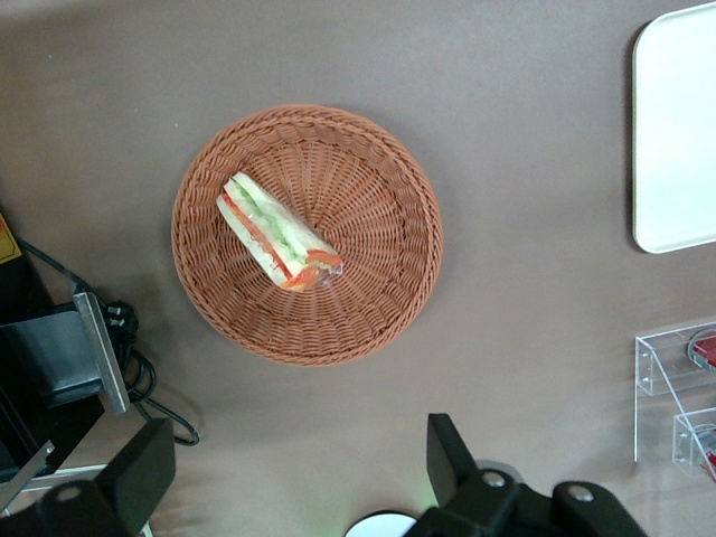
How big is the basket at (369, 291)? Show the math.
Actual size ≈ 28.9 cm
Edge pixels: (171, 235), (442, 235)
Apparent size = 442 - 171 = 271 px
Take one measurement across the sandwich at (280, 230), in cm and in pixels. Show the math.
Actual size ≈ 6.1 cm
Edge pixels: (255, 259), (294, 215)
Apparent size = √((294 - 255)² + (259 - 215)²) = 59 px
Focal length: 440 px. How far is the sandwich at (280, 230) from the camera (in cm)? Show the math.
Distance from the camera = focal length · actual size / apparent size = 440 · 6.1 / 59 = 45.5 cm
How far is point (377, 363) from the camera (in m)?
0.587
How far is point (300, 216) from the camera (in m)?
0.495
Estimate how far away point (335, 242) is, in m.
0.513
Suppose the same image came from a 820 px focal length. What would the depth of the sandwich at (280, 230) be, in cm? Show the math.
Distance from the camera = focal length · actual size / apparent size = 820 · 6.1 / 59 = 84.8 cm
